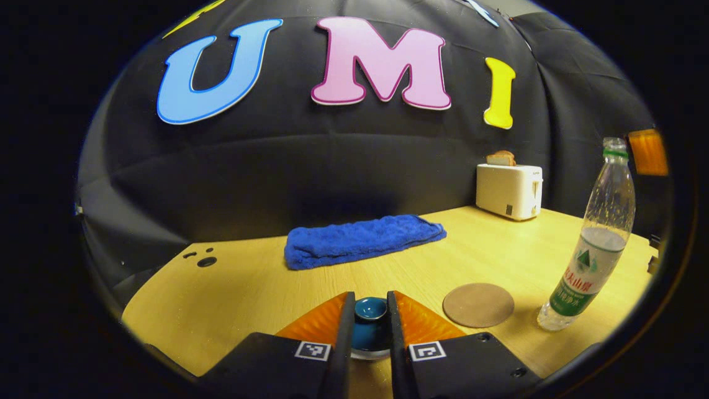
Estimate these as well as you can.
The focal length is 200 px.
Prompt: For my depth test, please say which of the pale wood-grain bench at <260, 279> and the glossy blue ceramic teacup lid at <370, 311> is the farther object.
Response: The pale wood-grain bench is deeper.

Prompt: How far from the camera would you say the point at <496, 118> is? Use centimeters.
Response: 44.9 cm from the camera.

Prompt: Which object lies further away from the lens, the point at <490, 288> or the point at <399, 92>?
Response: That would be the point at <399, 92>.

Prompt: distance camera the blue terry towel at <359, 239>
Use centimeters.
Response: Looks like 41.0 cm.

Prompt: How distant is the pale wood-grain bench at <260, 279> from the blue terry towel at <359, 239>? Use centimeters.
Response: About 22.2 cm, straight-line.

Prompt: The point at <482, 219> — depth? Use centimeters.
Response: That's 46.2 cm.

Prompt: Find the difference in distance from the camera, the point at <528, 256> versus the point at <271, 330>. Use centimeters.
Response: That's about 6.5 cm.

